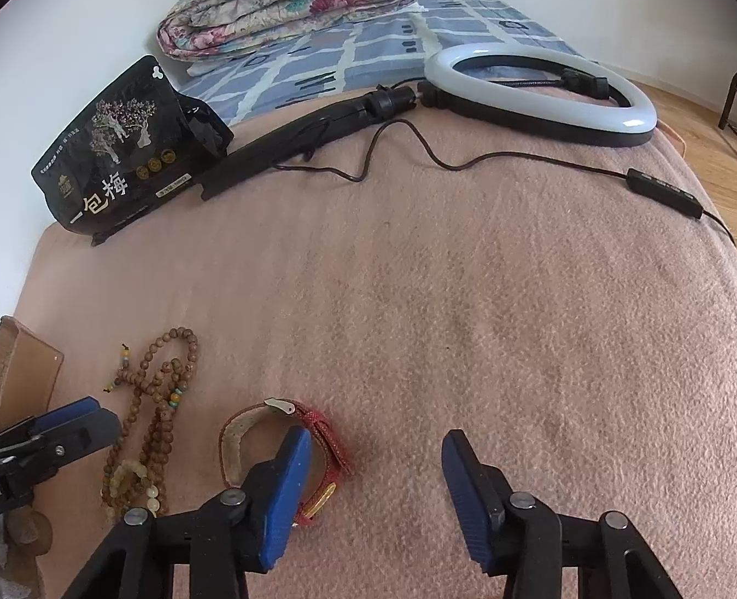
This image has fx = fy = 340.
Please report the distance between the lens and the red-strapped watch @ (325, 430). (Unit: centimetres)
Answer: 13.2 centimeters.
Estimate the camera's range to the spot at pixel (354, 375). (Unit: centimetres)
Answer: 15.8 centimeters.
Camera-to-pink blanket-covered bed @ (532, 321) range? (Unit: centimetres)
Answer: 15.1 centimeters.
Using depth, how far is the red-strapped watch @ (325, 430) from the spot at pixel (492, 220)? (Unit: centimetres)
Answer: 15.0 centimeters.
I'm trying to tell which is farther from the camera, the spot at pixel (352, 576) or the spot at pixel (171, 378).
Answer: The spot at pixel (171, 378).
